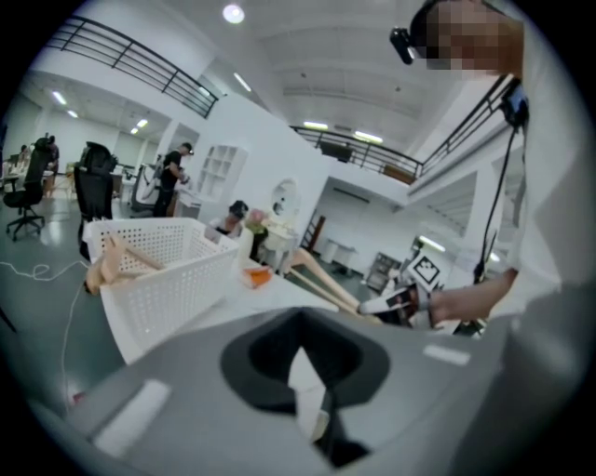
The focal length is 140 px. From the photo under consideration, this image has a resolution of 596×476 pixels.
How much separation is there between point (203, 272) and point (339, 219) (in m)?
4.277

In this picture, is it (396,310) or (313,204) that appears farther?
(313,204)

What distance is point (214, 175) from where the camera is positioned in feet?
8.087

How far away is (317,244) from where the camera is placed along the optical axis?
4486mm

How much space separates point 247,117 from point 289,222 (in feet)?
8.525

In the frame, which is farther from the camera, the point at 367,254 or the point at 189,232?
the point at 367,254

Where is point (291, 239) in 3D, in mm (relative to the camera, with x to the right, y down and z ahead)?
(-113, 6, 2002)

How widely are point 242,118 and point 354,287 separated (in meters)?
4.790

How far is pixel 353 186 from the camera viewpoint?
342.4cm

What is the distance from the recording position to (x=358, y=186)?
10.206 ft

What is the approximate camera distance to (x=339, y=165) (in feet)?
10.453

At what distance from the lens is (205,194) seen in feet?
8.352

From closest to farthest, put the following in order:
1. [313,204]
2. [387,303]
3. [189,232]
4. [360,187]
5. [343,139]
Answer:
[387,303], [189,232], [313,204], [360,187], [343,139]

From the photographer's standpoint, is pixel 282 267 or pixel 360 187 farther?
pixel 360 187

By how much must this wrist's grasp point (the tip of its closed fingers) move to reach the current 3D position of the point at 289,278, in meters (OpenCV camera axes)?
(-0.199, 0.657, 2.347)

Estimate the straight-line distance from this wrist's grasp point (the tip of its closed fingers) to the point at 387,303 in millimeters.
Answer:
213

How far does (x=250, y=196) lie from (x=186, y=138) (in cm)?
317.3

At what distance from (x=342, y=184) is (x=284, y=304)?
13.675 ft

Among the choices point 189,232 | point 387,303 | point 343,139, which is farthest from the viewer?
point 343,139

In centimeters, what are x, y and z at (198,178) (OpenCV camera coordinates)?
(-225.2, -136.6, 258.9)

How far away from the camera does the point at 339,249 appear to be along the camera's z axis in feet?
14.124

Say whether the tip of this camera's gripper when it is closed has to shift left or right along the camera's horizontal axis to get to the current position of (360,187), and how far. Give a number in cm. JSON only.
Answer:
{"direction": "right", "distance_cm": 145.9}

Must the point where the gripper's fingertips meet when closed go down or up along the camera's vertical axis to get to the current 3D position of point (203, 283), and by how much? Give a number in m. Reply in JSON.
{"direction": "down", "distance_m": 0.056}

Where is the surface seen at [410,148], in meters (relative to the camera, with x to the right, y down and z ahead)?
(4.012, -3.315, 3.780)

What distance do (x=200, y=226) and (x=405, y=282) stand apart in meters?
0.622

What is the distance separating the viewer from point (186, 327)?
27.5cm

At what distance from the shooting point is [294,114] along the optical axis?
16.757 feet
